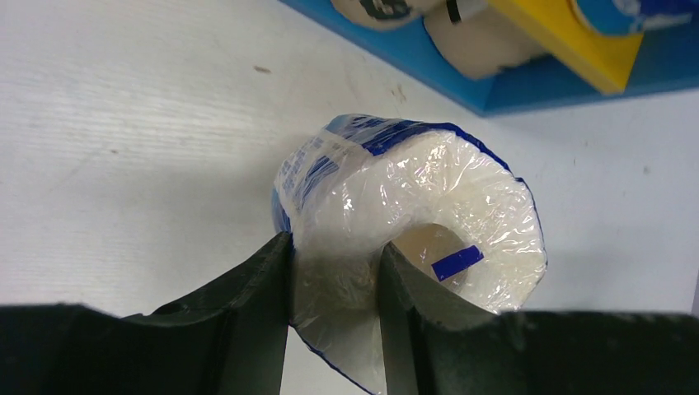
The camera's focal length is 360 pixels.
Is the distance from the camera to the point at (565, 220) smaller than the distance from the camera to the point at (526, 256)?
Answer: nope
What depth would a depth sensor at the camera report for the point at (167, 25)?
Answer: 25.5 centimeters
What depth would a depth sensor at the camera report for the point at (340, 184)?
Answer: 12.0 centimeters
How far off is the point at (444, 160) from whoever took this picture?
Answer: 12.6 centimeters
How far into the scene is the point at (588, 169), counting from the camera?
Answer: 44.1 centimeters
So how far is the point at (167, 25) from the point at (565, 220)?
Answer: 46.1 centimeters
